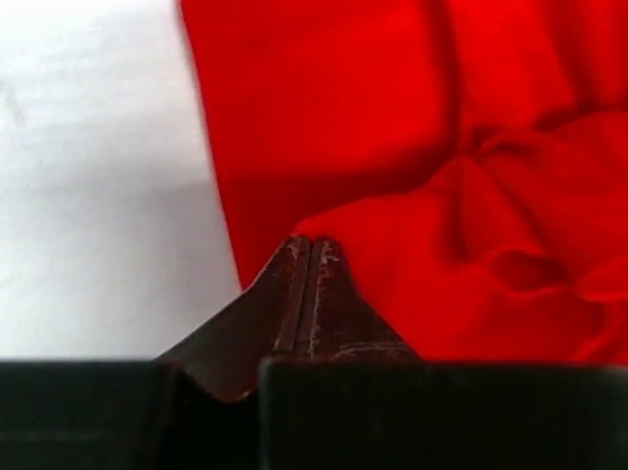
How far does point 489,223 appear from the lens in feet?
0.646

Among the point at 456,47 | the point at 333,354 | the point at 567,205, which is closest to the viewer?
the point at 333,354

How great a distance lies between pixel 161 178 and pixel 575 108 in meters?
0.148

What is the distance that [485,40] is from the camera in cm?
21.5

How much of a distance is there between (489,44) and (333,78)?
0.181ft

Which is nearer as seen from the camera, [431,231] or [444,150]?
[431,231]

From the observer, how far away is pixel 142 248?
22.5cm

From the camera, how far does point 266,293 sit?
0.354ft

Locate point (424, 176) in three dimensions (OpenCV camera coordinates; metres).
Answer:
(0.040, -0.021, 0.233)

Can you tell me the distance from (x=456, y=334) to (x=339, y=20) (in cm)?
10.8

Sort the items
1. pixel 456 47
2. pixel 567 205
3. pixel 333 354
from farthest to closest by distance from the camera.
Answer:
pixel 456 47 > pixel 567 205 > pixel 333 354

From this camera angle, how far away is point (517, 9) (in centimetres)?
21.4

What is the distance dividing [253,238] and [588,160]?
4.45 inches

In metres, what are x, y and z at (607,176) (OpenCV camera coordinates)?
(0.087, -0.017, 0.189)

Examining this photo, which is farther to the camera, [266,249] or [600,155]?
[266,249]

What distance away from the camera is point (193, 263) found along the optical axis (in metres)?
0.231

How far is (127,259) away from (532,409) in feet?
0.673

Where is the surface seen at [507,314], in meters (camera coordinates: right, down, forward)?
(0.062, 0.025, 0.208)

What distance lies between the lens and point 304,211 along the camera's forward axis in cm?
22.8

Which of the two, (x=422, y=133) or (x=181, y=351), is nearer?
(x=181, y=351)

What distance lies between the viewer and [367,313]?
0.100 metres

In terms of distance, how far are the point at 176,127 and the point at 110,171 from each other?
0.084 feet

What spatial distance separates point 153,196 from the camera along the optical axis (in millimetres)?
218
